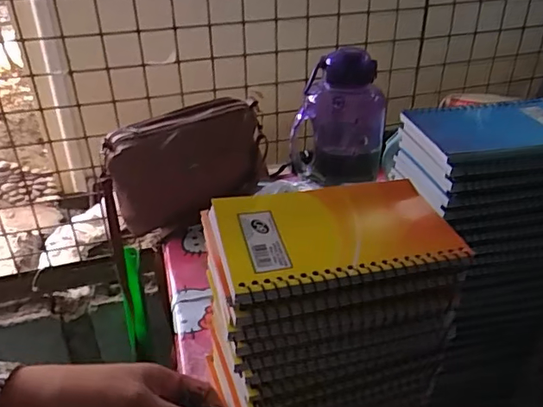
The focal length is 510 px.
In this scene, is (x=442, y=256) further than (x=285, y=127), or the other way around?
(x=285, y=127)

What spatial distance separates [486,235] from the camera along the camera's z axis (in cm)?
39.0

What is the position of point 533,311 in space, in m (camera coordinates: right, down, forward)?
(0.228, 0.095, 0.446)

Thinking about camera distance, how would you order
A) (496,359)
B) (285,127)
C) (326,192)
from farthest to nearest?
(285,127) → (496,359) → (326,192)

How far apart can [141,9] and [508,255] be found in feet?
2.068

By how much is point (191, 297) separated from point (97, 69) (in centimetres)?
39.9

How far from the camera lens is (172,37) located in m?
0.810

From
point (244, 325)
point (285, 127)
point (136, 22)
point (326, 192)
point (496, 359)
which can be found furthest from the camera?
point (285, 127)

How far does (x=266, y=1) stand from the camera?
0.827 m

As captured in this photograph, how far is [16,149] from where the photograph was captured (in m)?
0.831

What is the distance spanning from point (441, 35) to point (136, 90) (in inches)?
21.91

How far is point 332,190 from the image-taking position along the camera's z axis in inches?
12.72

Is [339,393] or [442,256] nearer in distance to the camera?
[442,256]

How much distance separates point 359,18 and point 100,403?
0.766m

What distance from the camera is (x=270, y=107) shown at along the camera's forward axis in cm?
91.5

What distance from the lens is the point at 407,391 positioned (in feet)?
1.079

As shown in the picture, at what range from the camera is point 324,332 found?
10.91 inches

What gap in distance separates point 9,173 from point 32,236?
131 mm

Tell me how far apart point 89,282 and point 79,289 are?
0.021 m

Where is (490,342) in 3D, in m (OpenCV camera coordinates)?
(0.197, 0.125, 0.460)

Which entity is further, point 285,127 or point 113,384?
point 285,127

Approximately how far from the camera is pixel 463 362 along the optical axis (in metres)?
0.472

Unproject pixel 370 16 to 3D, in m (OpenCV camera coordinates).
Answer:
(0.170, -0.320, 0.876)
